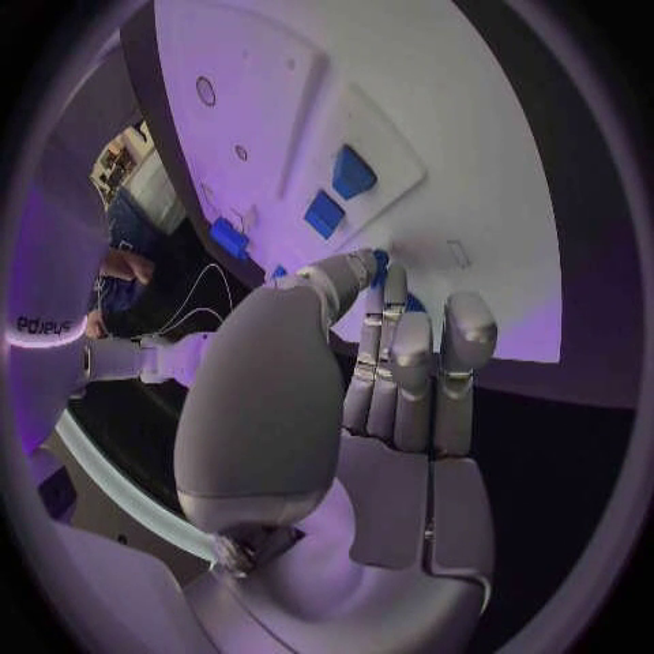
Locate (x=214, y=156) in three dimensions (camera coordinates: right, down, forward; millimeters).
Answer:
(-112, -133, 130)

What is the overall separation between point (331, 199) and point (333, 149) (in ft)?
0.100

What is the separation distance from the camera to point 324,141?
0.080 meters

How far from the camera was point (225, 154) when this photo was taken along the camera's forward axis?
12.2 centimetres

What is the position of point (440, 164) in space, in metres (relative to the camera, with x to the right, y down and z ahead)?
(0.053, -0.061, 0.065)

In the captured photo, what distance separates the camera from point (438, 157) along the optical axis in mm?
63

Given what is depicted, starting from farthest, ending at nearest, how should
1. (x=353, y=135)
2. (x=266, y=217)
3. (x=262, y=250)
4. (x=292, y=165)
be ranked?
(x=262, y=250), (x=266, y=217), (x=292, y=165), (x=353, y=135)

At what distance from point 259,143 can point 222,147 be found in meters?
0.052

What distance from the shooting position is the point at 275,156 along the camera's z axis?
10.4cm

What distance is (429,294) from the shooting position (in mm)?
140

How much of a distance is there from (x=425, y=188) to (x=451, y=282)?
6.3 centimetres

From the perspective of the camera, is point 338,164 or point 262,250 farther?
point 262,250

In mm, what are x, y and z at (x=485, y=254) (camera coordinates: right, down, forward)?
(93, -34, 83)

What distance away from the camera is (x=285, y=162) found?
0.106 m

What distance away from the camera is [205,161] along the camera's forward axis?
0.145 m

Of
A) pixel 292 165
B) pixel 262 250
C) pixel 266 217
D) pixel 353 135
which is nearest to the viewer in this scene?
pixel 353 135

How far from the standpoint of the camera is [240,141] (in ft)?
0.337

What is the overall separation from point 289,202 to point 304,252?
0.061m

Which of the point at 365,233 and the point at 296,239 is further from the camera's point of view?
the point at 296,239

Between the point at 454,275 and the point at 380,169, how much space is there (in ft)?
0.254

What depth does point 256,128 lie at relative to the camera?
0.090 metres

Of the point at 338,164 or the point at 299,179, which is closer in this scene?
the point at 338,164
